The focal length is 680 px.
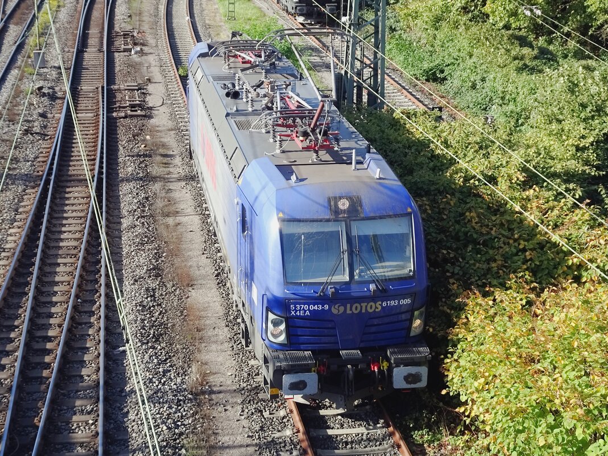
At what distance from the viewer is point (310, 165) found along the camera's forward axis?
9.76 metres

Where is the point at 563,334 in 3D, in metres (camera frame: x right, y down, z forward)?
(3.10, 1.28, 8.21)

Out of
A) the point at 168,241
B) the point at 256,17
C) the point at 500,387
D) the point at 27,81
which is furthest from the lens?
the point at 256,17

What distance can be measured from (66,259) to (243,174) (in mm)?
5852

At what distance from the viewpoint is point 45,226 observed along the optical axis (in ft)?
48.7

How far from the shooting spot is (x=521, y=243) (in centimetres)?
1063

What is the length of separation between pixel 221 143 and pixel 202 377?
387cm

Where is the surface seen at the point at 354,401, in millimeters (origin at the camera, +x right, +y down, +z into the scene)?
(682, 2363, 9314)

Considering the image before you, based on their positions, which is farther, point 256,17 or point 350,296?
point 256,17

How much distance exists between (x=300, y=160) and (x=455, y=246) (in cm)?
304

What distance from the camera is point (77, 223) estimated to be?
1523 centimetres

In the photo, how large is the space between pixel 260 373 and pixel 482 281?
12.0ft

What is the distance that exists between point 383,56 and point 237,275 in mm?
9630

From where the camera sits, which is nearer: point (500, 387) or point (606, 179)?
point (500, 387)

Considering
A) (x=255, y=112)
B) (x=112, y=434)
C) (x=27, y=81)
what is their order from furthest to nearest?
1. (x=27, y=81)
2. (x=255, y=112)
3. (x=112, y=434)

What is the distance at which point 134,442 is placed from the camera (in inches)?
362

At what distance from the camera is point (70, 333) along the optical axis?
38.0 ft

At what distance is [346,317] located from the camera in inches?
347

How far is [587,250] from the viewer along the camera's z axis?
1029cm

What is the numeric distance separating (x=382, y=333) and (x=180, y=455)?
3.08 meters

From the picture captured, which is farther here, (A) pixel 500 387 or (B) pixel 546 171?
(B) pixel 546 171

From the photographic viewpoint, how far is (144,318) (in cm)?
1182

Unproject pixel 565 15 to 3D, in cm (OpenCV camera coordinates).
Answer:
(990, -806, 2600)
